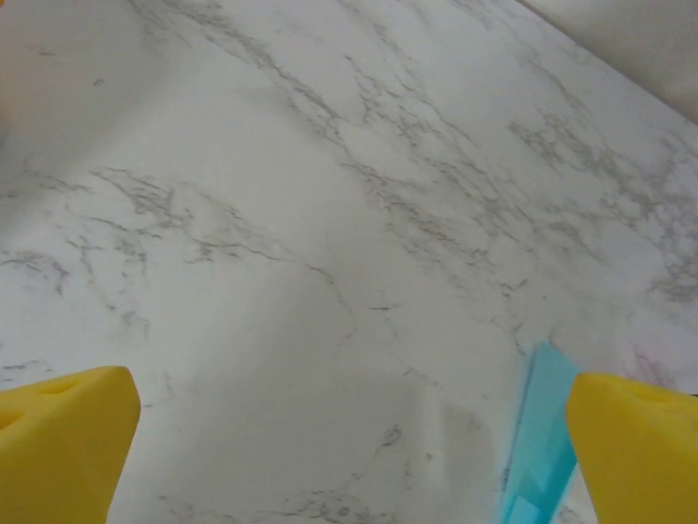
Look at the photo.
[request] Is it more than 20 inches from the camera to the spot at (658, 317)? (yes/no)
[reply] No
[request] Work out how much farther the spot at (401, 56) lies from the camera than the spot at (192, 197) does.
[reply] It's 4.2 inches deeper.
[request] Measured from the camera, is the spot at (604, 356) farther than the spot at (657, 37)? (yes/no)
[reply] No
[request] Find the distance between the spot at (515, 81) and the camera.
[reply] Looks like 15.3 inches.
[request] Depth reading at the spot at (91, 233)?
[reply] Roughly 7.7 inches from the viewpoint.
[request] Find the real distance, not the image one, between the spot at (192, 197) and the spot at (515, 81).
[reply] About 12.4 inches, straight-line.
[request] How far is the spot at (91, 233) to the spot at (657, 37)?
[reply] roughly 22.5 inches
